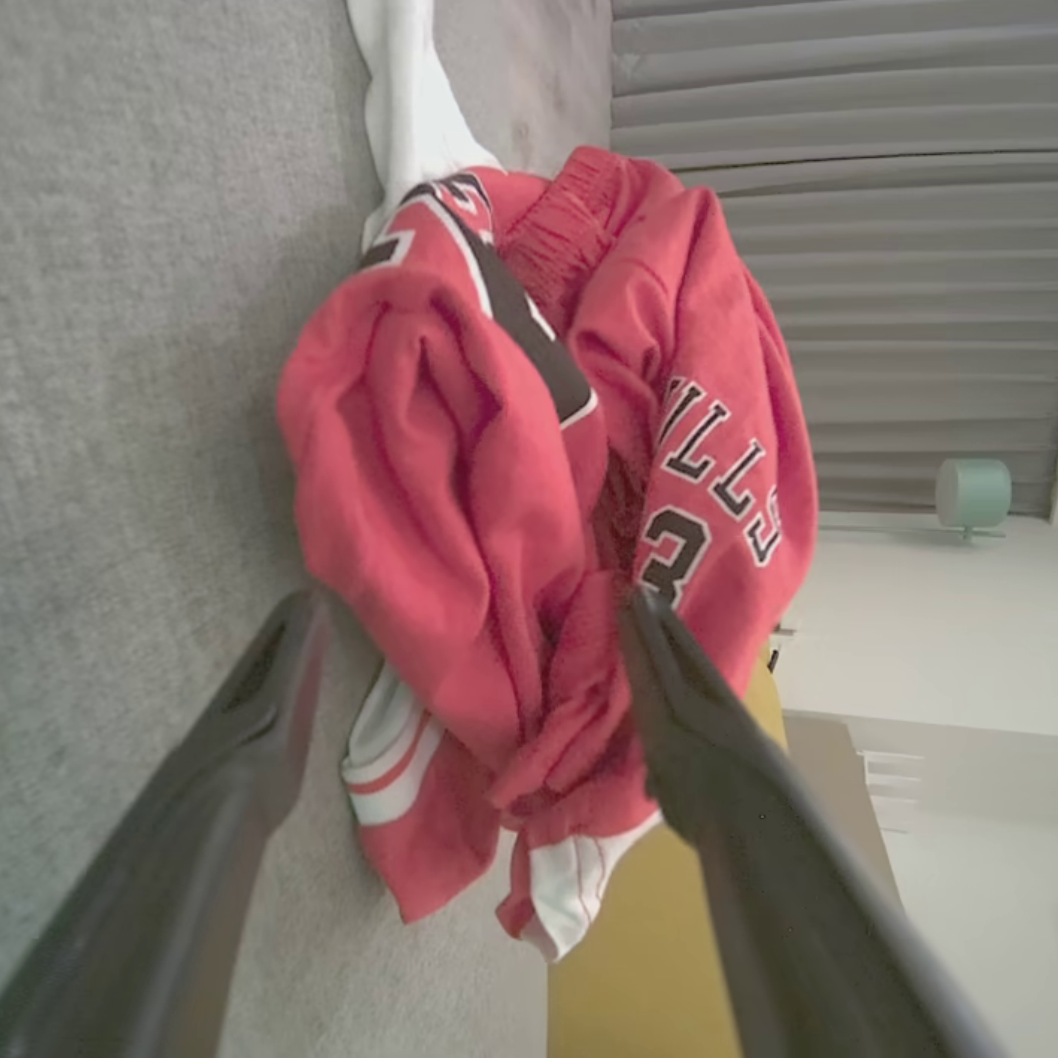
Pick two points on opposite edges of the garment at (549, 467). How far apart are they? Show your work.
Physical size: about 17.9 cm
Endpoints: (494, 171), (622, 851)
Size in pixels = sqrt((622 - 494)^2 + (851 - 171)^2) = 692 px
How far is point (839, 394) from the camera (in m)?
3.34
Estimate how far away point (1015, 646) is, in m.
2.19
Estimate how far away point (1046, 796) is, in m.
1.81
